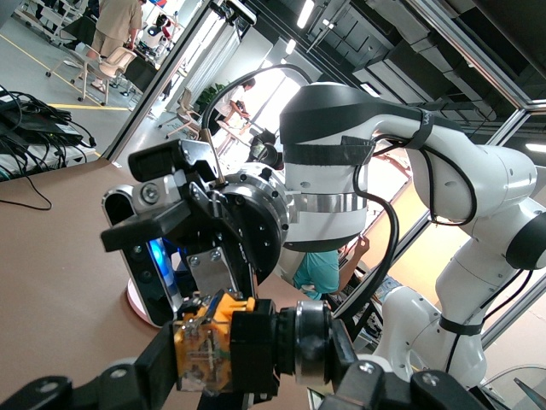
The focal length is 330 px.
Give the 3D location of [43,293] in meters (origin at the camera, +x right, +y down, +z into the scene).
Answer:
(-0.427, 0.156, 0.601)

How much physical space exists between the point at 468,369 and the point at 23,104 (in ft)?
4.54

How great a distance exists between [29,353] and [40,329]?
0.160ft

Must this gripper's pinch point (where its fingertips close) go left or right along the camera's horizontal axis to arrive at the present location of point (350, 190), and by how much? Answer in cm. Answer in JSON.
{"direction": "right", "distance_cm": 9.0}

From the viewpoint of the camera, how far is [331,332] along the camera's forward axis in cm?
13.9

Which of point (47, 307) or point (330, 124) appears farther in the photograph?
point (47, 307)

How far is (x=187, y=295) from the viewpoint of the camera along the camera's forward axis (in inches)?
9.46

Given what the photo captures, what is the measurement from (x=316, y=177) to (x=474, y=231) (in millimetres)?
400

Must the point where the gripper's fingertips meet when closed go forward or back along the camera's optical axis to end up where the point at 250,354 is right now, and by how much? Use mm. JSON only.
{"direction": "back", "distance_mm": 29}

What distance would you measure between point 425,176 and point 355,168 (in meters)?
0.19

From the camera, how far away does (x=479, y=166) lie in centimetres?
45.7

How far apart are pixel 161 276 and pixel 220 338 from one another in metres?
0.10

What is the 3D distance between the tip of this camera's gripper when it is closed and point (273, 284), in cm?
125.6

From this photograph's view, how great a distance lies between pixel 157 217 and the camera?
0.17m

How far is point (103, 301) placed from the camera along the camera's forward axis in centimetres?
68.2

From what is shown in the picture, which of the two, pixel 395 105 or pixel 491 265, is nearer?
pixel 395 105

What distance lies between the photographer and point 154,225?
0.17m

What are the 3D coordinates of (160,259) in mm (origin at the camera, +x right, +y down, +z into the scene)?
(-77, 34, 222)

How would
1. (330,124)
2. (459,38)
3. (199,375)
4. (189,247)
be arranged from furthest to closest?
(459,38) → (330,124) → (189,247) → (199,375)

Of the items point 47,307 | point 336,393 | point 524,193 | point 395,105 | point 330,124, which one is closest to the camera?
point 336,393

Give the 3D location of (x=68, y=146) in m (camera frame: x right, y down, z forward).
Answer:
(-0.708, -0.212, 1.120)

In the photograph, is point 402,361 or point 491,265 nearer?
point 491,265

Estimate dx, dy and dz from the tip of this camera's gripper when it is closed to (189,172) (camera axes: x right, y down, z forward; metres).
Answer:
(-0.050, -0.088, 0.069)

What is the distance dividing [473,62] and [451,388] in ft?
4.82

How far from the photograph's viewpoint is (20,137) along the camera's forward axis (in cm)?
91.8

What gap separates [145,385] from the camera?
11.5 cm

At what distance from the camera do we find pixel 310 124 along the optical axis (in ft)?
1.12
